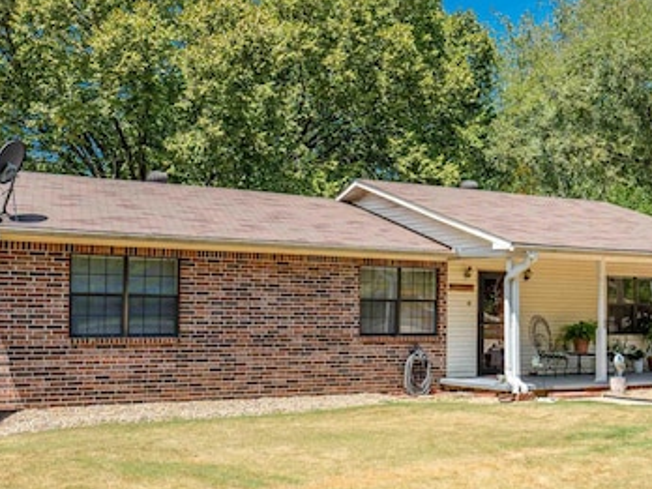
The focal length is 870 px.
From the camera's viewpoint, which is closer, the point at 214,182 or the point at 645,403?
the point at 645,403

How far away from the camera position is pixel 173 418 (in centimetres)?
1317

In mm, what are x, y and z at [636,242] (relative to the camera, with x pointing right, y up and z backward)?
(6354, 42, -17546)

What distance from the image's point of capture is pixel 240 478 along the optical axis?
8.40 metres

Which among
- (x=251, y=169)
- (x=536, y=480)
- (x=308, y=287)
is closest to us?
(x=536, y=480)

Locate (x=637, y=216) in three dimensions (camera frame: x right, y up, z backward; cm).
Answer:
(810, 73, -2228)

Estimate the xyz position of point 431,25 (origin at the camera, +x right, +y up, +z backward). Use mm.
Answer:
(3870, 7953, -31976)

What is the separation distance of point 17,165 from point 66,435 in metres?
4.56

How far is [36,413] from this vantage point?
12975 millimetres

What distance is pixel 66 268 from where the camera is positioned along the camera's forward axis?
13518 mm

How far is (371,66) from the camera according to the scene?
28.9 metres

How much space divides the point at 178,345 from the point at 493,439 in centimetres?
582

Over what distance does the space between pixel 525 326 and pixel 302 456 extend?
10129mm

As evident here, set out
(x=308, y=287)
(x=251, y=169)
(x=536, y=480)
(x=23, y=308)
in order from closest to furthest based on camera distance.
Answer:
(x=536, y=480) < (x=23, y=308) < (x=308, y=287) < (x=251, y=169)

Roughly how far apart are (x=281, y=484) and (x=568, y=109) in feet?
81.9

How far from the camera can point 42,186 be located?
52.8ft

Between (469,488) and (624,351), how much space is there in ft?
41.2

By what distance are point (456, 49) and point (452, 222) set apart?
17485mm

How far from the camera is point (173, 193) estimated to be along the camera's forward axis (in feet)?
57.8

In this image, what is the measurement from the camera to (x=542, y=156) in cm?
3058

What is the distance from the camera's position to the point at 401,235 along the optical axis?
686 inches

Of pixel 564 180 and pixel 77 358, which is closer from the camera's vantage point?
pixel 77 358
